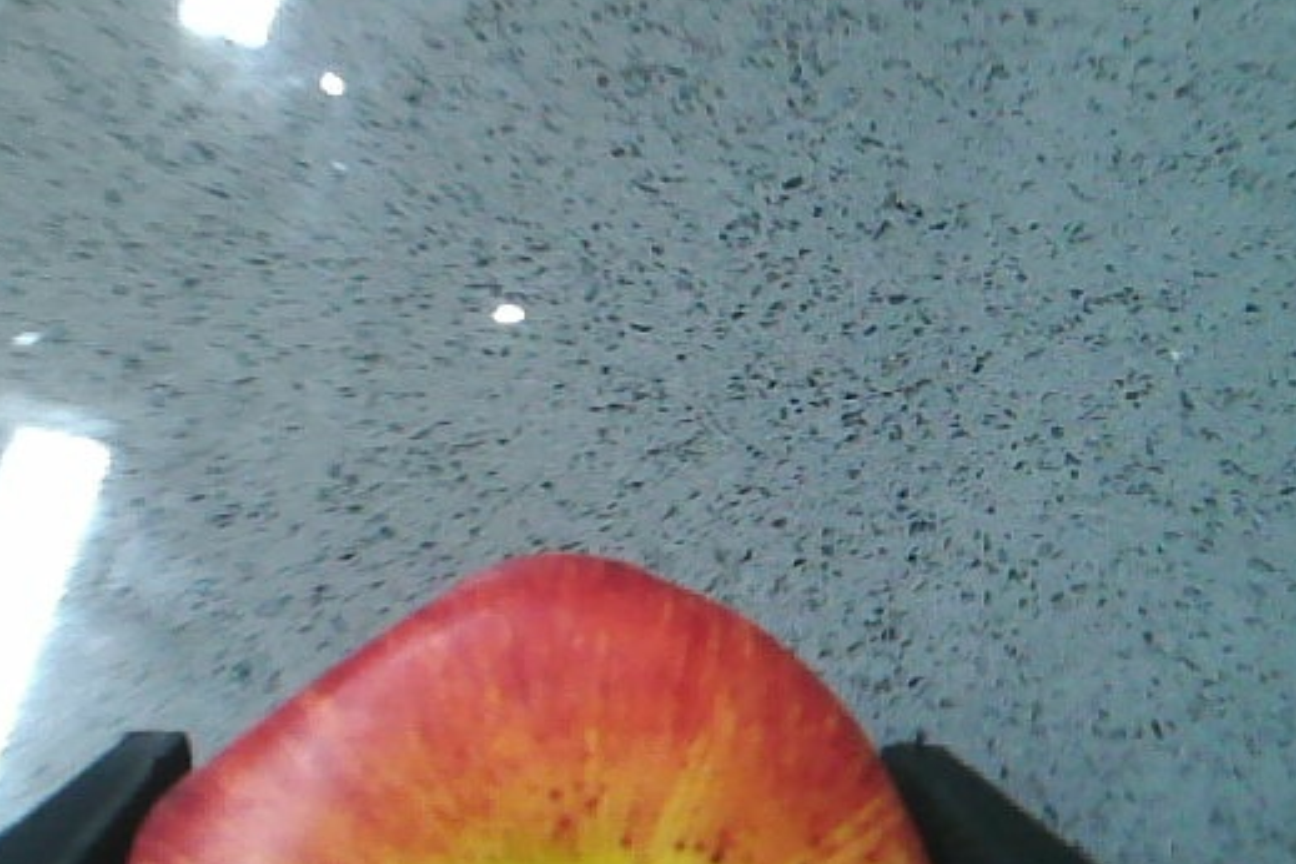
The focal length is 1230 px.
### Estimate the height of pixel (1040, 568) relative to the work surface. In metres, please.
0.000

